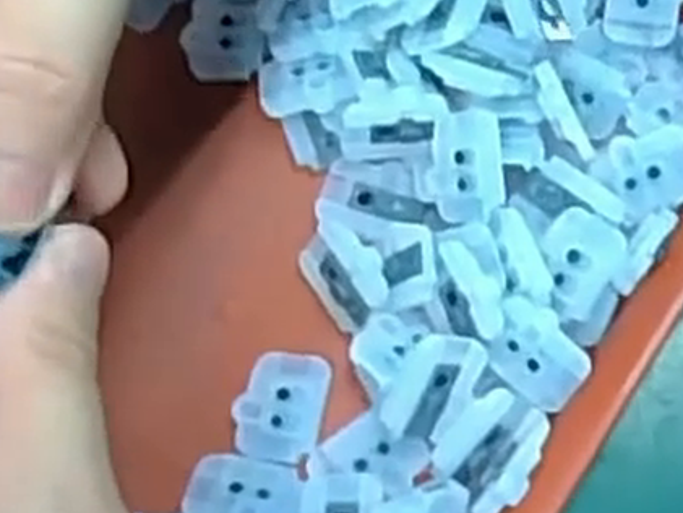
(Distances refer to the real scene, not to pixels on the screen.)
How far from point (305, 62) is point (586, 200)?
0.213ft

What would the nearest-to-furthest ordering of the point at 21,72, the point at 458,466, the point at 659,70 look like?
the point at 21,72 < the point at 458,466 < the point at 659,70

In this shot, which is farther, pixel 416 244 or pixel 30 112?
pixel 416 244

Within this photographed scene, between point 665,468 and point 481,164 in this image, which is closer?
point 481,164

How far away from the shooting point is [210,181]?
0.282 m

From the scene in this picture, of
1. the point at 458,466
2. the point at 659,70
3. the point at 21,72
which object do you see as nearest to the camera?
the point at 21,72

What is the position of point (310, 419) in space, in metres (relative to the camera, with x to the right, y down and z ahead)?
(-0.006, 0.032, 0.255)

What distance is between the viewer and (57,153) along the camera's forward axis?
0.196 metres

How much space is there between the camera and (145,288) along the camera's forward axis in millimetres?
276

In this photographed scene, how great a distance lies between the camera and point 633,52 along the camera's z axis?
27.2 cm

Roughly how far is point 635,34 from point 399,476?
10.5 cm

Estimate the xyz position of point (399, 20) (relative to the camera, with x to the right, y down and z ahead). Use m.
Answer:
(0.012, -0.047, 0.259)

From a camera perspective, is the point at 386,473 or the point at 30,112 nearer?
the point at 30,112

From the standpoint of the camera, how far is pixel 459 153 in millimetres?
252

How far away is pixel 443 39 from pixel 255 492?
0.096 m

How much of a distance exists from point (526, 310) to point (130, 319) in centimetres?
8.3

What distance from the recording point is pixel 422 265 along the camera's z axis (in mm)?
252

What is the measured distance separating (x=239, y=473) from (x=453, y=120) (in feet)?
0.261

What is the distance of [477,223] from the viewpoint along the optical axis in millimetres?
252

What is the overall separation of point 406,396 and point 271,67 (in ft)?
0.252

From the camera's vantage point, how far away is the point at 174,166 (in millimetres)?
282

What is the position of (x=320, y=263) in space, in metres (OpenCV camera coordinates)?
(-0.004, 0.001, 0.263)

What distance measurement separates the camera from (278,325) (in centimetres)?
26.6
